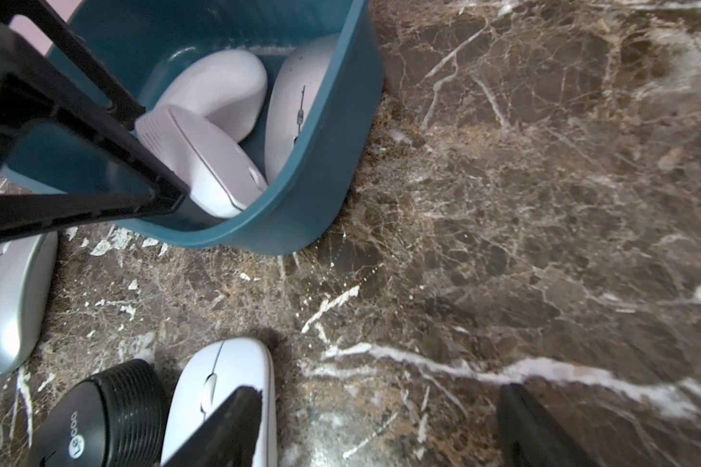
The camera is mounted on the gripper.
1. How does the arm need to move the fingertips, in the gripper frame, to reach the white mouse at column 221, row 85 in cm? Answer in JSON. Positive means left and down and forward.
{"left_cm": 10.6, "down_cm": -6.6, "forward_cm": 17.3}
